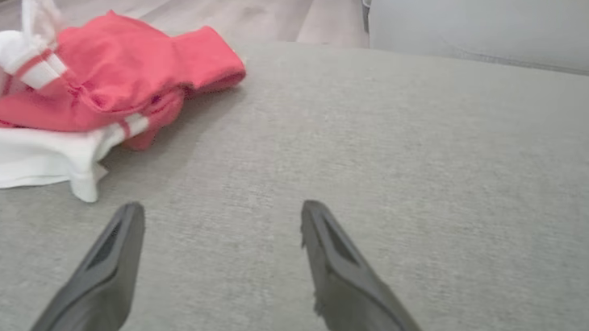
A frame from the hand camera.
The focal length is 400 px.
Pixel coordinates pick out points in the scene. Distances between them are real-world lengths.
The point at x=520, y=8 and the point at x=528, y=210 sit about 64.6 cm from each other.
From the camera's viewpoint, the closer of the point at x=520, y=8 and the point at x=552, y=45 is the point at x=552, y=45.
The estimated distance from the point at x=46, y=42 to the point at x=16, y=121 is 4.8 cm.
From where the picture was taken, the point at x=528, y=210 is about 22.4 cm away.
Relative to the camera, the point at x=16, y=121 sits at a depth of 19.3 cm.
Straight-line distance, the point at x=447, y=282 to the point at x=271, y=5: 212.0 cm.
